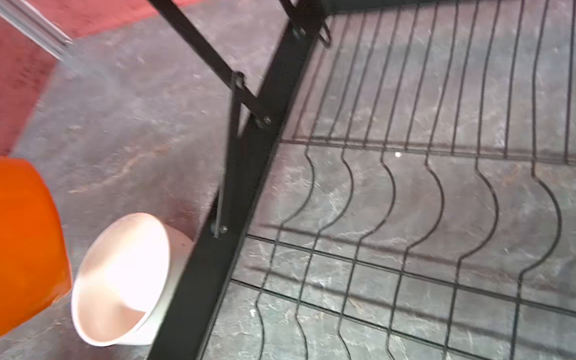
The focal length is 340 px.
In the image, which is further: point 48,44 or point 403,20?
point 48,44

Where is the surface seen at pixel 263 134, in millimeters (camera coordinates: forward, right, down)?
(299, -20, -36)

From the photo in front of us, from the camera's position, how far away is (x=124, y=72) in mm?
575

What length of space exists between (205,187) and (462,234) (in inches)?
10.42

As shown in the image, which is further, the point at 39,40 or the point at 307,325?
the point at 39,40

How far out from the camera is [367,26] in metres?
0.368

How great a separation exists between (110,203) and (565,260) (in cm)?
47.3

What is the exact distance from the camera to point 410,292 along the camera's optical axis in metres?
0.239

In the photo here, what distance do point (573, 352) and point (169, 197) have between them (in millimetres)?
385

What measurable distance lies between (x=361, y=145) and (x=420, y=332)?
155 mm

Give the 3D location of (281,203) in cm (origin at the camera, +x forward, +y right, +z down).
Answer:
(32.4, -0.5, 2.2)

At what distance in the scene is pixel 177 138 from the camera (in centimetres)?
44.3

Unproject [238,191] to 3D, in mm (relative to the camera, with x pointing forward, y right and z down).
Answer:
(282, -39, 9)

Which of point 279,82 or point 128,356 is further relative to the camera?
point 128,356

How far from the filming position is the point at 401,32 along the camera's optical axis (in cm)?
33.9

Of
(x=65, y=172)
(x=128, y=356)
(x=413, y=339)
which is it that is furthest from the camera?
(x=65, y=172)

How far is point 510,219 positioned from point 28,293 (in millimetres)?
314

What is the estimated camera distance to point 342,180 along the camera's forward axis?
302 mm

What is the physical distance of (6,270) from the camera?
203 mm

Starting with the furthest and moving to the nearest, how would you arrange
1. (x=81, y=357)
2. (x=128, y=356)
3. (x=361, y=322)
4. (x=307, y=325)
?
1. (x=81, y=357)
2. (x=128, y=356)
3. (x=307, y=325)
4. (x=361, y=322)

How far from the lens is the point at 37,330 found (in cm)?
41.4

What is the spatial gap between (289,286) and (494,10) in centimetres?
29.9

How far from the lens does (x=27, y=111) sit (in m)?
0.719
